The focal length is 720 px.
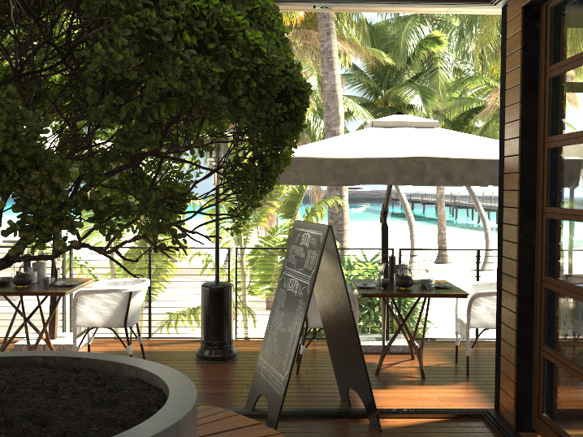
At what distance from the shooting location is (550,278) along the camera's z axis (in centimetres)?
455

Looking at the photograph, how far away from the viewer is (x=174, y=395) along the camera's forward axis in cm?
272

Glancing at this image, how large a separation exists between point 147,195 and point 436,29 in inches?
1352

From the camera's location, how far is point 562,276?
438cm

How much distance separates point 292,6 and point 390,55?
94.8 feet

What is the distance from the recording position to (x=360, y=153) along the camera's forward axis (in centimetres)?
543

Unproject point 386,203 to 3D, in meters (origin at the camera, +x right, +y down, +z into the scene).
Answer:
(0.97, -0.15, 7.30)

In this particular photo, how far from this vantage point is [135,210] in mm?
1771

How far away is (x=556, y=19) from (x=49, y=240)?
3804 millimetres

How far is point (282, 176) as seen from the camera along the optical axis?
17.6ft

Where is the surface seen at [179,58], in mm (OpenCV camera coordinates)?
(-257, -370, 1659)

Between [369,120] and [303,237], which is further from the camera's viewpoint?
[369,120]

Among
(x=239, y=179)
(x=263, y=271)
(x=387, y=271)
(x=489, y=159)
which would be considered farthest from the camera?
(x=263, y=271)

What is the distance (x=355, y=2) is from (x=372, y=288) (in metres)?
2.53

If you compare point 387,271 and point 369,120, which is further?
point 369,120

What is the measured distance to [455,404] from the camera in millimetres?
5473

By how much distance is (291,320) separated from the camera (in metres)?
4.86

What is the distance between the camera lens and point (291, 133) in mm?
2143

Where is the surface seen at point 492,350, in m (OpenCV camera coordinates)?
(2.04, 1.34, 7.29)

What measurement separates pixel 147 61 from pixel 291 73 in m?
0.48

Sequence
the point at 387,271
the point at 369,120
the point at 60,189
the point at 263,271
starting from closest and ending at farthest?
the point at 60,189 → the point at 387,271 → the point at 263,271 → the point at 369,120

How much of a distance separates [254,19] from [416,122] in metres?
4.37
